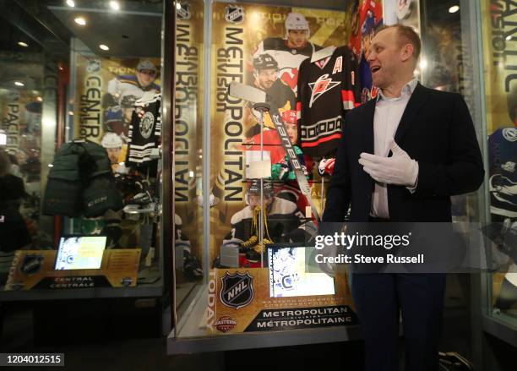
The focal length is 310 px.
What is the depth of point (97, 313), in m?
2.34
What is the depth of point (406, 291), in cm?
117.6
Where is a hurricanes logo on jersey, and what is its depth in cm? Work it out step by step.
Position in the image: (321, 87)
Edges: (309, 102), (330, 78)
Span in the image = sqrt((330 - 309)**2 + (102 - 78)**2) = 32 px
Physical span ~ 21.6 cm
Depth = focal length * physical span / span in the image = 310 * 21.6 / 32 = 209.2 cm
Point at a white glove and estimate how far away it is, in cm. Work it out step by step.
Position in the image: (391, 167)
Edges: (359, 160), (417, 172)
Span in the image = sqrt((417 - 359)**2 + (172 - 160)**2) = 59 px
Physical span ~ 22.2 cm
Depth = focal length * physical span / span in the image = 310 * 22.2 / 59 = 116.6 cm
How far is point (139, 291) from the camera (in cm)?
240.2
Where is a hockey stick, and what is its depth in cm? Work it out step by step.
Position in the image: (282, 132)
Edges: (235, 81), (319, 220)
Span in the image = sqrt((319 - 235)**2 + (220 - 81)**2) = 162 px
Physical span ~ 89.8 cm
Depth = focal length * physical span / span in the image = 310 * 89.8 / 162 = 171.8 cm
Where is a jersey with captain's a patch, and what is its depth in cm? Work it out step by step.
Position in the image: (325, 100)
Edges: (312, 155), (340, 46)
Span in the image = sqrt((340 - 312)**2 + (155 - 46)**2) = 113 px
Physical span ~ 74.2 cm
Depth = focal length * physical span / span in the image = 310 * 74.2 / 113 = 203.6 cm
